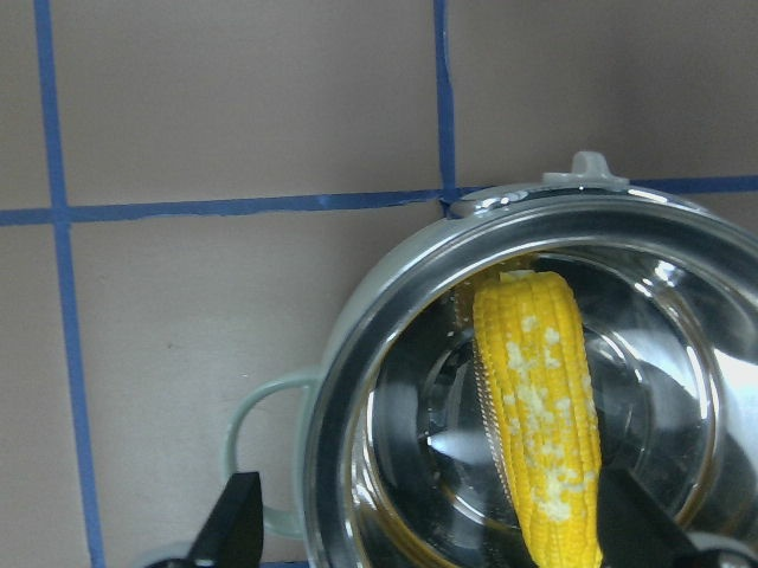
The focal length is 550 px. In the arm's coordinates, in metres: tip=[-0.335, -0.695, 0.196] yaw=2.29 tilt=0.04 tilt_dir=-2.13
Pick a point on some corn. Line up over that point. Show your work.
Corn: at (543, 434)
Spot straight below the gripper: (407, 369)
Error right in the picture ~ 0.065 m
Error up in the picture ~ -0.024 m
Picture right, in the arm's axes = (cos(yaw), sin(yaw)) = (cos(2.29), sin(2.29)) = (-0.659, 0.752)
Picture up, in the arm's axes = (-sin(yaw), cos(yaw)) = (-0.752, -0.659)
Move = error right * picture right + error up * picture up = 0.065 * (-0.659, 0.752) + (-0.024) * (-0.752, -0.659) = (-0.025, 0.065) m
Target = tip + move = (-0.335, -0.695) + (-0.025, 0.065) = (-0.360, -0.630) m
Distance to move = sqrt((-0.025)**2 + 0.065**2) = 0.070 m
Already lined up (within 0.02 m)? 0.070 >= 0.02, so no
